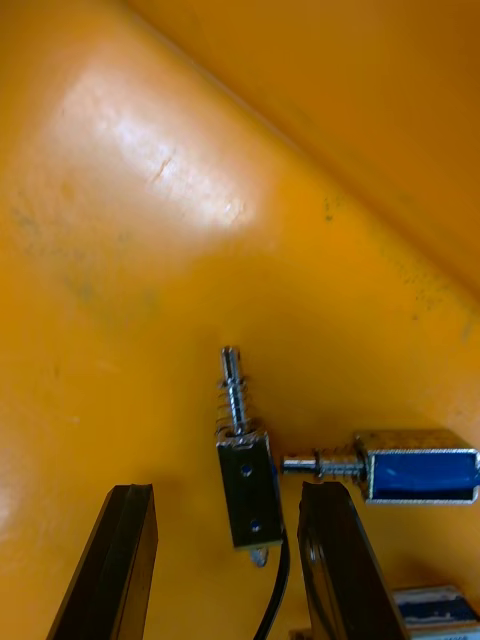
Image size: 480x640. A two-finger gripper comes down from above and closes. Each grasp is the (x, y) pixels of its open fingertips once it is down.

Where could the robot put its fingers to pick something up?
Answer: [[179, 452], [309, 430]]

